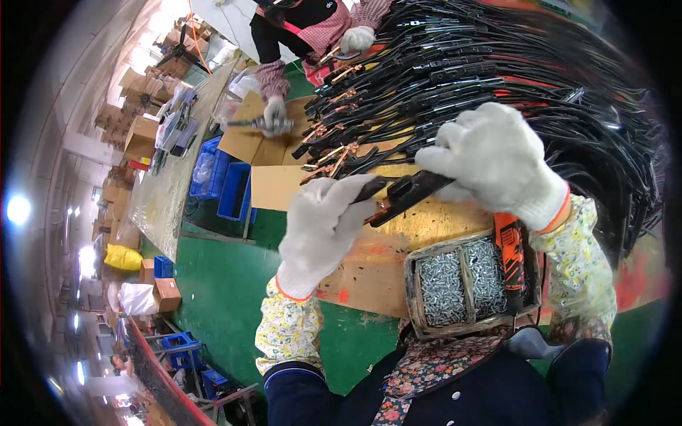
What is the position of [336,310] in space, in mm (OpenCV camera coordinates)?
(-71, 594, 1293)

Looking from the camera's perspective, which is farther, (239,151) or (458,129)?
(239,151)

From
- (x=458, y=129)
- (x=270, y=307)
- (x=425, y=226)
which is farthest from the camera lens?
(x=425, y=226)

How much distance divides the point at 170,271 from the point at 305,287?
272.9cm

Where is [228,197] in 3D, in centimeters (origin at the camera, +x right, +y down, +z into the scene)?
(-98.9, -15.2, 162.6)

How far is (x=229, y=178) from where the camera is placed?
164.1 cm

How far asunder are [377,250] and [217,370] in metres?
2.203

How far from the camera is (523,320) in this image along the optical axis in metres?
0.307

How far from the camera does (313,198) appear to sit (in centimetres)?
22.1

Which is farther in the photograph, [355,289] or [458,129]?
[355,289]

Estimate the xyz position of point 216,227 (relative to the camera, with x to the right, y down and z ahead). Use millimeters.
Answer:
(-1234, 110, 1792)

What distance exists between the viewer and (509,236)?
0.276 m

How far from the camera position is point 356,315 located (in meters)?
1.219

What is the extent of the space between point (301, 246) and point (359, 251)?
26.8 cm

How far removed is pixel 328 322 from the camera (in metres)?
1.250

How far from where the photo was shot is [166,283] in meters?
1.752

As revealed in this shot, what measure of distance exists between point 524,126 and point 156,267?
120.71 inches

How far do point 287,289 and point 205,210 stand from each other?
2153mm

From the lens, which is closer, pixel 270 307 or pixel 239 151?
pixel 270 307

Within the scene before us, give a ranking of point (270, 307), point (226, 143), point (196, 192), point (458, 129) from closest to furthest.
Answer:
point (458, 129)
point (270, 307)
point (226, 143)
point (196, 192)

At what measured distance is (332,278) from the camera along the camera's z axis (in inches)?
18.94

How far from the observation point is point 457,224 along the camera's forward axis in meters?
0.403

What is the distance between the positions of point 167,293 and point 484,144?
2.744 metres
